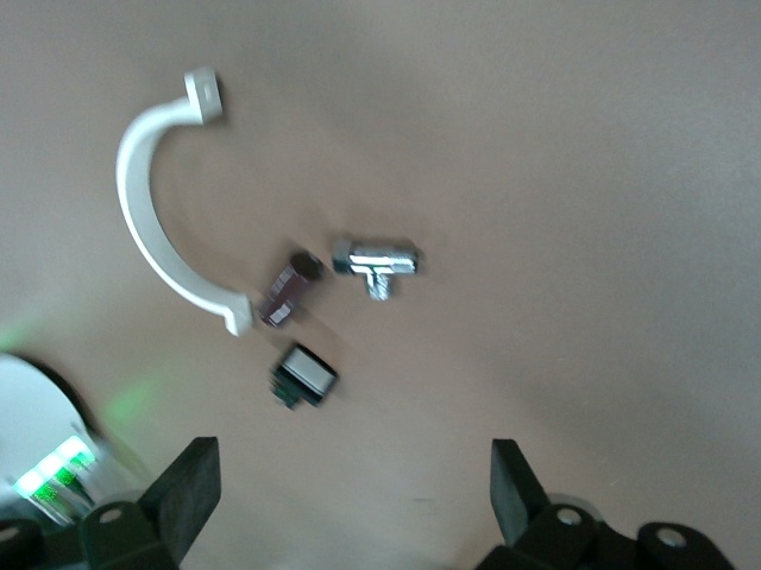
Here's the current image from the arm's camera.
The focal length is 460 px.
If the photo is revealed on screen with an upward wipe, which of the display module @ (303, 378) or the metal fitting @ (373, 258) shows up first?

The display module.

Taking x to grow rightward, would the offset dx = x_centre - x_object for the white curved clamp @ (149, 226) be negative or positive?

Positive.

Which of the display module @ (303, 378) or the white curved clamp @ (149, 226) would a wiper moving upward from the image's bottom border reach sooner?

The display module.

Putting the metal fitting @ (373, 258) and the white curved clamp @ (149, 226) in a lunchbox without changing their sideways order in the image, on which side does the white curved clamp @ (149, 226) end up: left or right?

Left.

